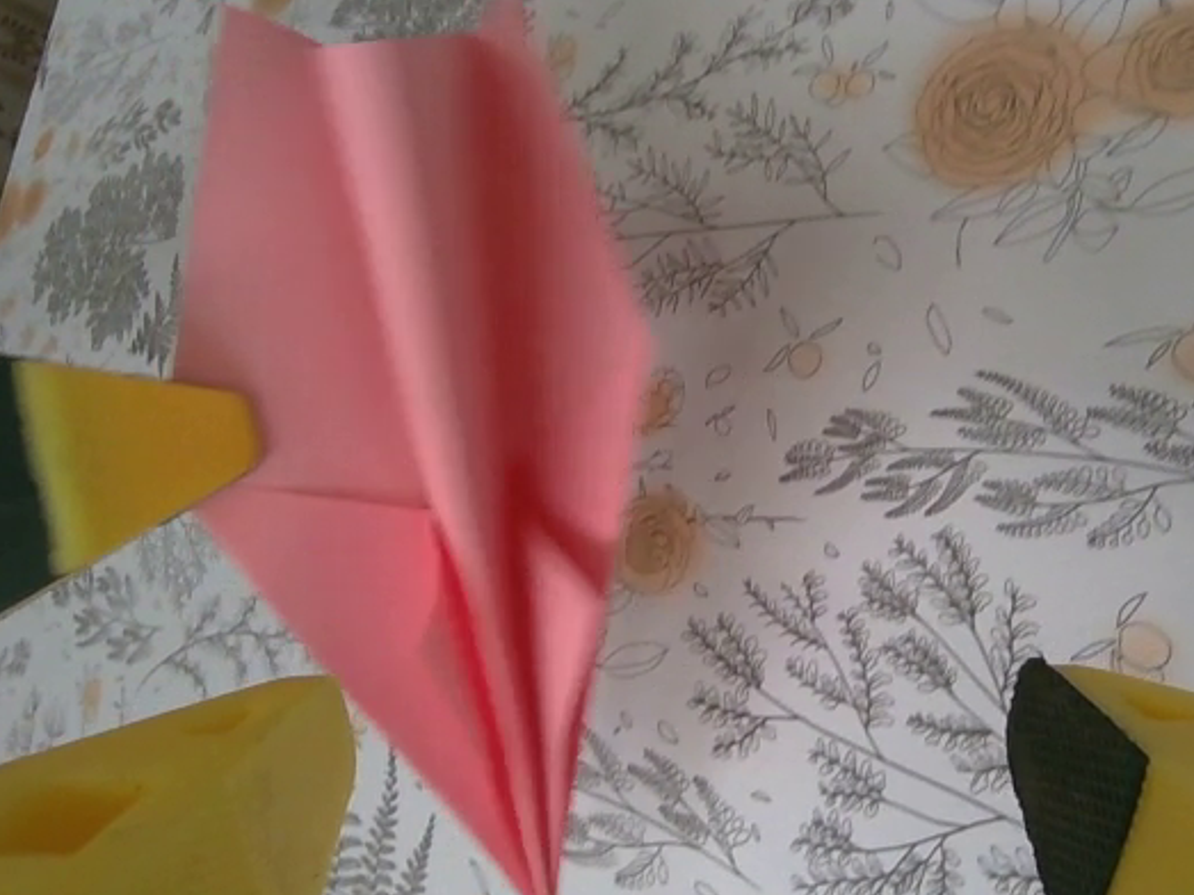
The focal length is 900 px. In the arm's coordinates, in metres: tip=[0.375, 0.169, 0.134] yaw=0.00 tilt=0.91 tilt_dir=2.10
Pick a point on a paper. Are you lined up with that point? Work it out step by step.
Paper: pixel (482, 457)
Where the gripper would land if lowered straight down: (990, 676)
Error right in the picture ≈ -0.062 m
Error up in the picture ≈ 0.040 m
Picture right, in the arm's axes = (cos(yaw), sin(yaw)) = (cos(0.00), sin(0.00)) = (1.000, 0.000)
Picture up, in the arm's axes = (-sin(yaw), cos(yaw)) = (0.000, 1.000)
Move = error right × picture right + error up × picture up = -0.062 × (1.000, 0.000) + 0.040 × (0.000, 1.000) = (-0.062, 0.040) m
Goal = tip + move = (0.375, 0.169) + (-0.062, 0.040) = (0.313, 0.209) m
Length of the move = √((-0.062)² + 0.040²) = 0.074 m
Lined up (within 0.02 m)? 0.074 ≥ 0.02, so no
